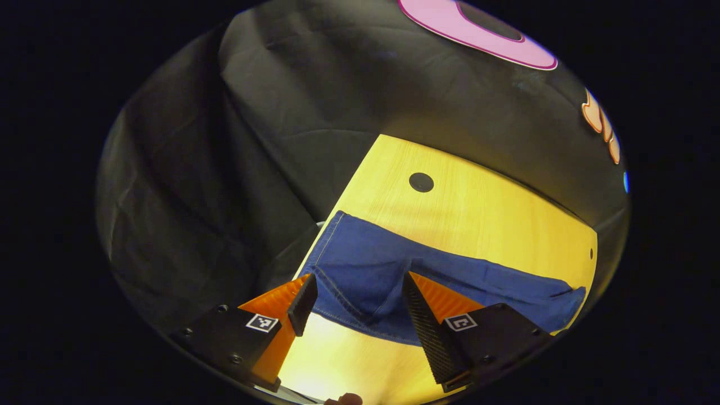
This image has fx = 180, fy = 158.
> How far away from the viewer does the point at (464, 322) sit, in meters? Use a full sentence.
Looking through the camera, the point at (464, 322) is about 0.061 m away.
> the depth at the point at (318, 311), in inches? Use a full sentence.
Measured from the camera, the point at (318, 311) is 6.6 in away.
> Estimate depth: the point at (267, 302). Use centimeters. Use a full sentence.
The camera sees the point at (267, 302) at a depth of 9.0 cm.
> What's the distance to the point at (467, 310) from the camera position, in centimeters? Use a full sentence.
Measured from the camera, the point at (467, 310) is 7.7 cm away.
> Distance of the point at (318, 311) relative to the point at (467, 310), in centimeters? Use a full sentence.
The point at (318, 311) lies at a distance from the point at (467, 310) of about 15.9 cm.
